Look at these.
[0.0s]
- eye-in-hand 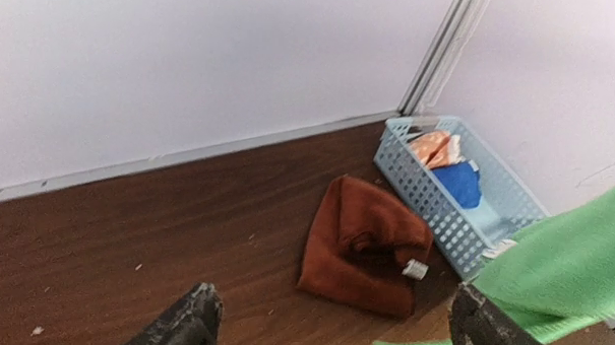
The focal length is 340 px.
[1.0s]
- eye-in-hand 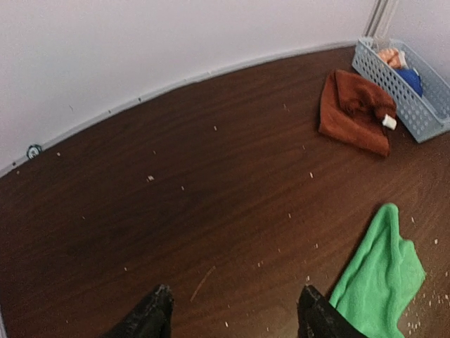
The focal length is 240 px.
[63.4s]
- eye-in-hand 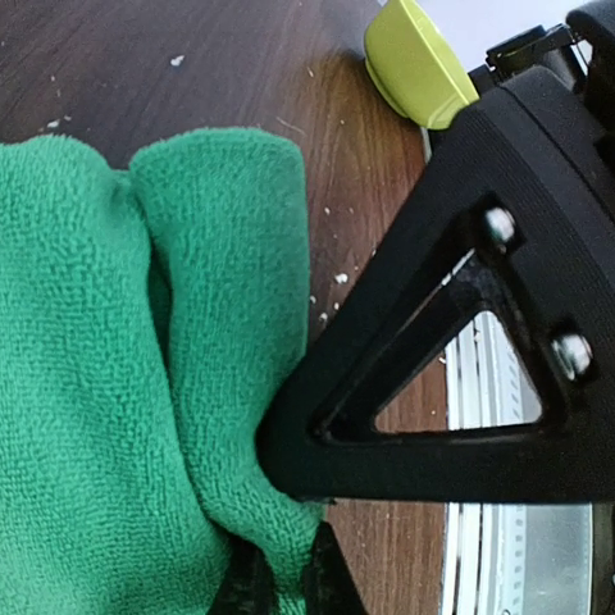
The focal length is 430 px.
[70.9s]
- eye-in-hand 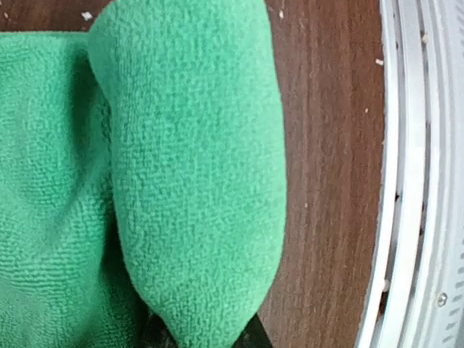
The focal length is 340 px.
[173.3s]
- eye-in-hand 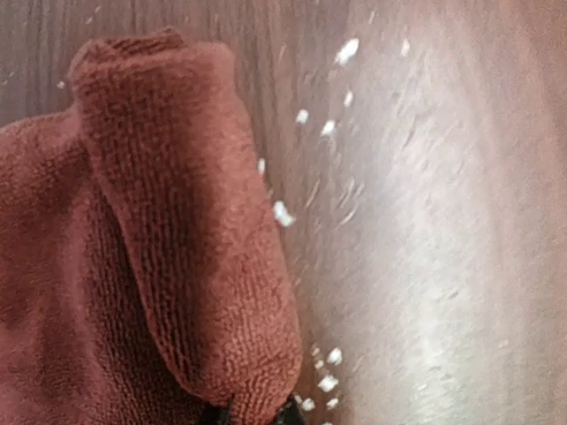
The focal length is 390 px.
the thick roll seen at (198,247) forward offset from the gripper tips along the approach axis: 13 mm
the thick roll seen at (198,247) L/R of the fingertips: Left
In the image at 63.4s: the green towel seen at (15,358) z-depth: 65 mm
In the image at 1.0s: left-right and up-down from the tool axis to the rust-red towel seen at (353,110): Right: 227 mm, up: 36 mm
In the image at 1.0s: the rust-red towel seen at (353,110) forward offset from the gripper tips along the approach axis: 351 mm
